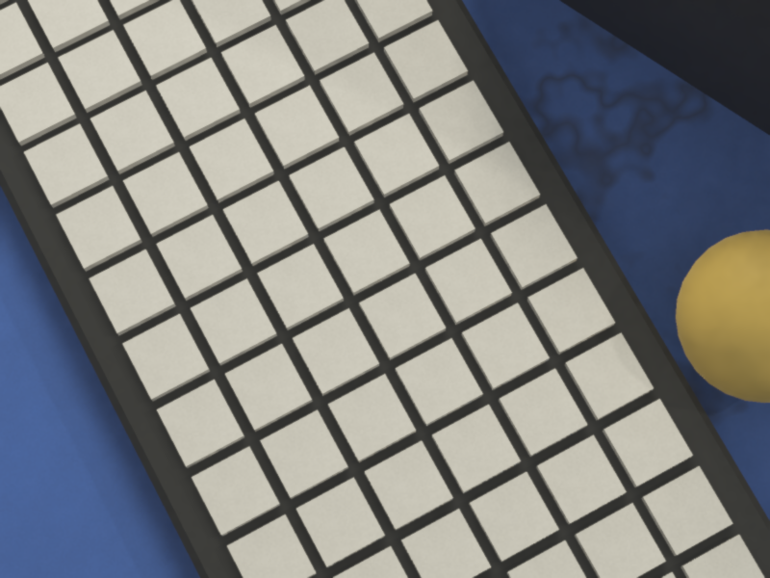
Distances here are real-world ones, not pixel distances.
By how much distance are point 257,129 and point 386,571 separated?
11.8 cm

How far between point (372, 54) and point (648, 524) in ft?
0.457

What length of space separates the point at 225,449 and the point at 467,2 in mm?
140

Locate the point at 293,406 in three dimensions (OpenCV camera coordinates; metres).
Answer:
(-0.023, 0.029, 0.414)

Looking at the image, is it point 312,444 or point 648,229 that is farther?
point 648,229

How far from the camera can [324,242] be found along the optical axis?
1.399 feet

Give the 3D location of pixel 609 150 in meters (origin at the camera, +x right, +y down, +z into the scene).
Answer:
(0.060, -0.037, 0.447)

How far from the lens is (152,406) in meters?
0.417

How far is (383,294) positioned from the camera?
0.421m

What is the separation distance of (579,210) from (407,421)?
71mm

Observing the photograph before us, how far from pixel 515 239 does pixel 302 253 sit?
5.4 centimetres

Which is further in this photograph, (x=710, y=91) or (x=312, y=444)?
(x=710, y=91)

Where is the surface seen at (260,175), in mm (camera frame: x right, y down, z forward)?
(-32, -29, 428)

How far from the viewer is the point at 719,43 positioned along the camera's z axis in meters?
0.420

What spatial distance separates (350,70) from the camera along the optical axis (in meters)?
0.434

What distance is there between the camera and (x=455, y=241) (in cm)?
42.7

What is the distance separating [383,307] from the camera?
42.0cm

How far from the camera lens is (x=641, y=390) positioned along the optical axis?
0.415m

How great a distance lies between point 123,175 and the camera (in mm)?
431

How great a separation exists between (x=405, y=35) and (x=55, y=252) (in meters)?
0.107
